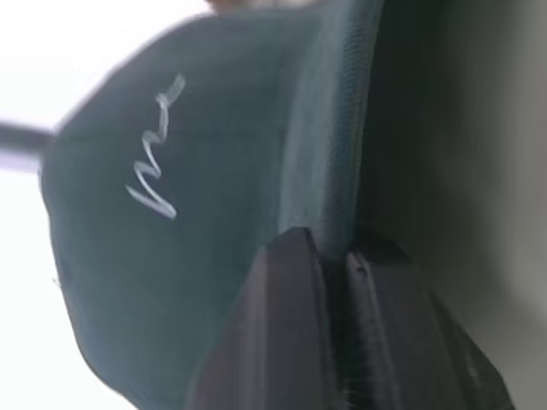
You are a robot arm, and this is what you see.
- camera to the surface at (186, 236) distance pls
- 16.3 cm
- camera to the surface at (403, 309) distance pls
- 7.1 cm
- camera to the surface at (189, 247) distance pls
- 16.2 cm
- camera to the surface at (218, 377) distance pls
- 6.6 cm
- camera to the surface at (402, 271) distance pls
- 7.7 cm
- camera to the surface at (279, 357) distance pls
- 6.5 cm
